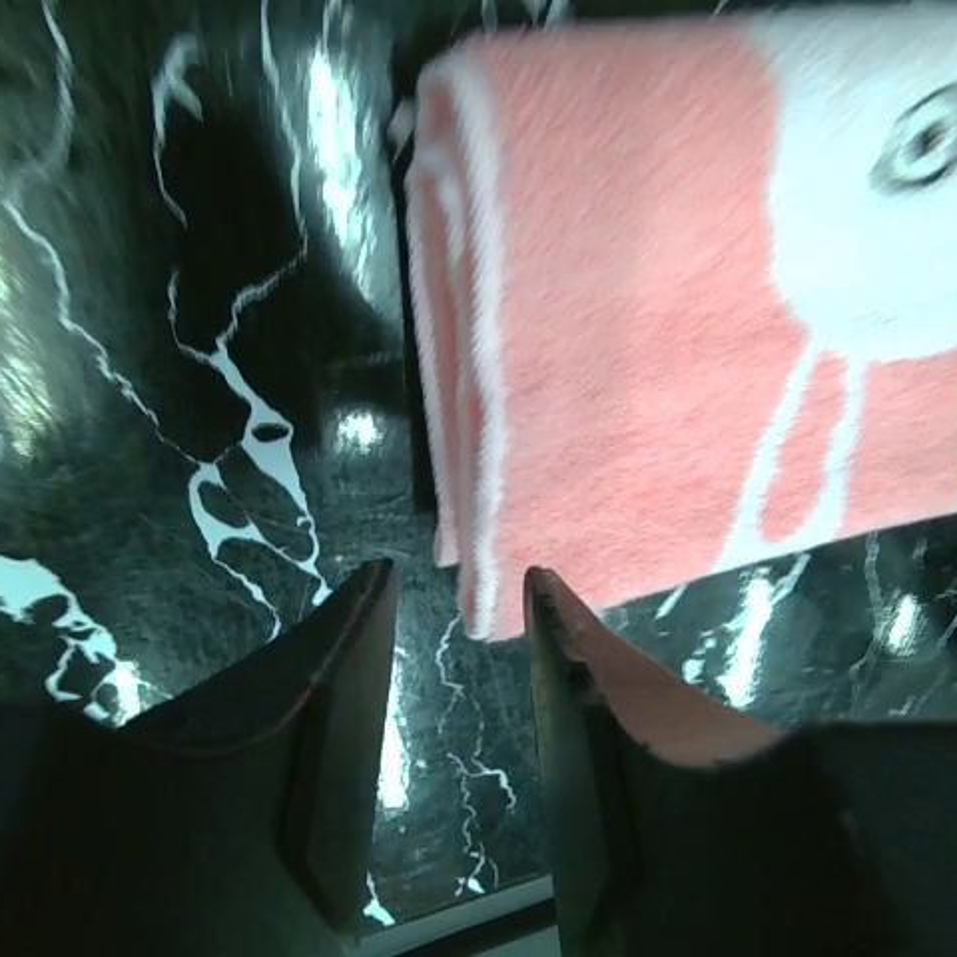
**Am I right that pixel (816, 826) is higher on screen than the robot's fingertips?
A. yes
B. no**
B. no

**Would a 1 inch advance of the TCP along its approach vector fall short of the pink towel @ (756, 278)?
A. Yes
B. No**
A. Yes

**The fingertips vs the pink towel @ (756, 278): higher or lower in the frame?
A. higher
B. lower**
B. lower

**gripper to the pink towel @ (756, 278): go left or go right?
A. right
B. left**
A. right

